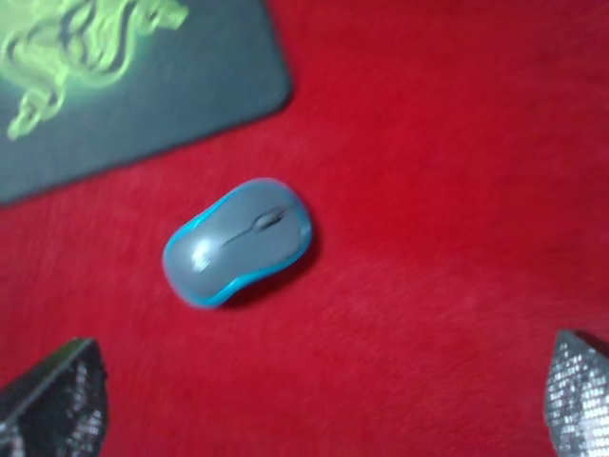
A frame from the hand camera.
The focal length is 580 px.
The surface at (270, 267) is 3 centimeters above the table.
